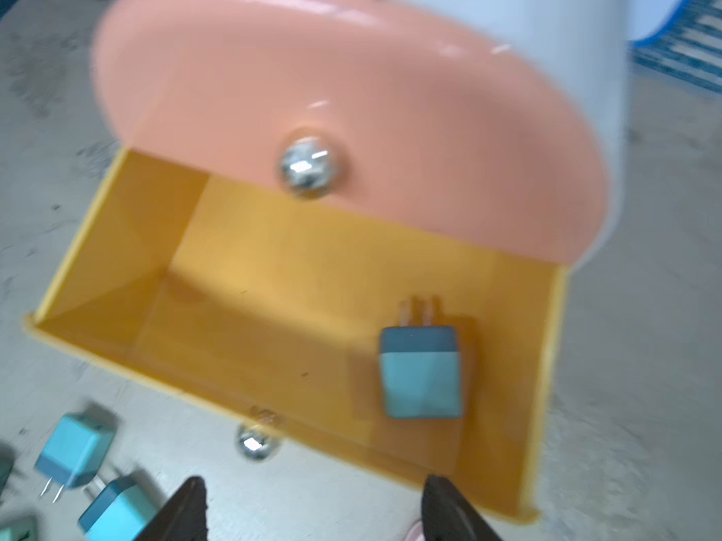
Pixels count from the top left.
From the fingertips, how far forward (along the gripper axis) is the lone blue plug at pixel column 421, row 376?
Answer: approx. 8.7cm
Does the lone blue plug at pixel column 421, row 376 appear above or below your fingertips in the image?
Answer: above
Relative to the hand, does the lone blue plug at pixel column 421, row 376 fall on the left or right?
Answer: right
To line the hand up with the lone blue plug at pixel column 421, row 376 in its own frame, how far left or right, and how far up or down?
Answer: right: 5.5cm, down: 2.7cm
